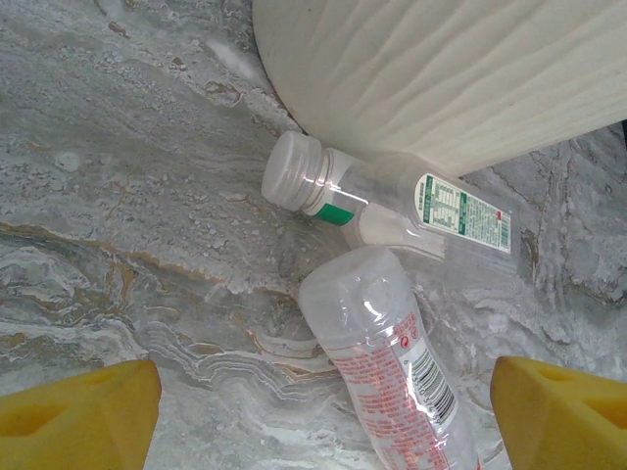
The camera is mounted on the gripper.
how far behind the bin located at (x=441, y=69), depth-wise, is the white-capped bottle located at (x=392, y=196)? 3.0 cm.
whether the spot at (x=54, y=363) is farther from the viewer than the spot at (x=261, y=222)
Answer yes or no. No.
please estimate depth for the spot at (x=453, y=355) 27.3 cm.
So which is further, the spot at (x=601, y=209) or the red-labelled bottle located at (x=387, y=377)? The spot at (x=601, y=209).
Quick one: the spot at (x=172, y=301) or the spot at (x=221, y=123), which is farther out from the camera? The spot at (x=221, y=123).
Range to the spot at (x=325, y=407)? 22.0 cm.
